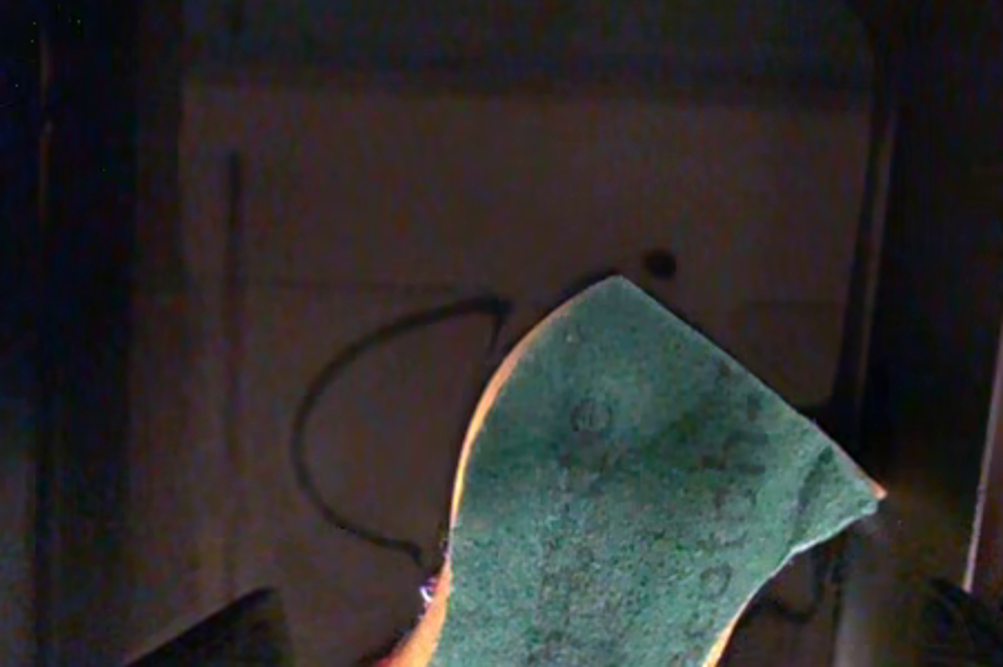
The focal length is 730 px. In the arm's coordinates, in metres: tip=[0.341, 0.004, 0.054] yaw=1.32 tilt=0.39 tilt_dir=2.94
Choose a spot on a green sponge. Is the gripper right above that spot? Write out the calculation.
Green sponge: pixel (628, 523)
Where the gripper would land: (607, 543)
Offset right in the picture ~ 0.004 m
Offset up in the picture ~ 0.004 m
Picture right, in the arm's axes = (cos(yaw), sin(yaw)) = (cos(1.32), sin(1.32)) = (0.248, 0.969)
Picture up, in the arm's axes = (-sin(yaw), cos(yaw)) = (-0.969, 0.248)
Move = offset right * picture right + offset up * picture up = 0.004 * (0.248, 0.969) + 0.004 * (-0.969, 0.248) = (-0.003, 0.005) m
Goal = tip + move = (0.341, 0.004) + (-0.003, 0.005) = (0.338, 0.009) m
Length of the move = sqrt((-0.003)**2 + 0.005**2) = 0.006 m
Lined up (within 0.02 m)? 0.006 < 0.02, so yes
